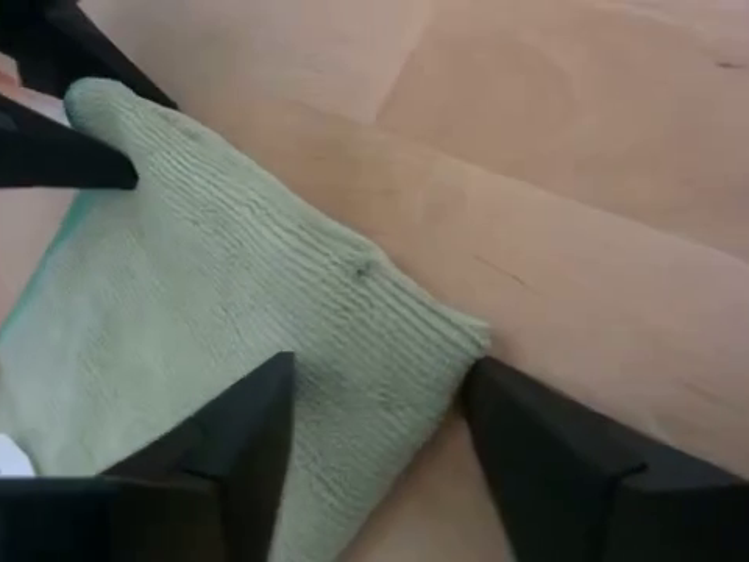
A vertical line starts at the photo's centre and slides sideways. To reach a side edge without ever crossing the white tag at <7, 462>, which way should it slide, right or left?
Right.
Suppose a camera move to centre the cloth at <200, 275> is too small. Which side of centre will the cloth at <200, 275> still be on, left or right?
Left.
